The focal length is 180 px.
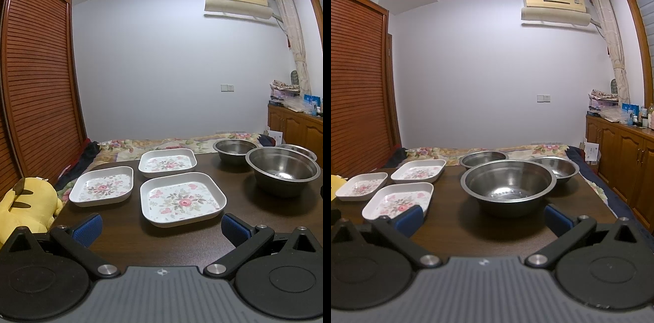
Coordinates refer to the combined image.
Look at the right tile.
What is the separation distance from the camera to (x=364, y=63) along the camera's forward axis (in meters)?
0.901

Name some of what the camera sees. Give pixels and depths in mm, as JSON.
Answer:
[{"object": "bowls", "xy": [510, 184], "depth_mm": 386}]

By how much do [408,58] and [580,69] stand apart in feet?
7.165

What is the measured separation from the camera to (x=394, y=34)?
1.819 metres

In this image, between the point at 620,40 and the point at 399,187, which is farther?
the point at 620,40

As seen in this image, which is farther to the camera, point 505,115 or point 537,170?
point 505,115

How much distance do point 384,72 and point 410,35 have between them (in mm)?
1221

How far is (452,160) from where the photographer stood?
135.0 centimetres

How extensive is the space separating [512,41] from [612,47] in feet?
3.927

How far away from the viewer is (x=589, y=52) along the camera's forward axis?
1779 mm

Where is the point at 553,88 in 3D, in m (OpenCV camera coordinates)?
(0.729, -0.868, 1.993)

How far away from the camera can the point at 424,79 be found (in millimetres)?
2031

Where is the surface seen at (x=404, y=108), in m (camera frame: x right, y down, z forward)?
(-1.146, -0.711, 2.163)

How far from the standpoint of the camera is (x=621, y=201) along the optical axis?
2.406 feet

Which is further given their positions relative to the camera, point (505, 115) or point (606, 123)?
point (505, 115)

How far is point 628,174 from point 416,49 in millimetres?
2696

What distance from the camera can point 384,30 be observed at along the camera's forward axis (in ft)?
3.300

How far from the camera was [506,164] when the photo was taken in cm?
39.0
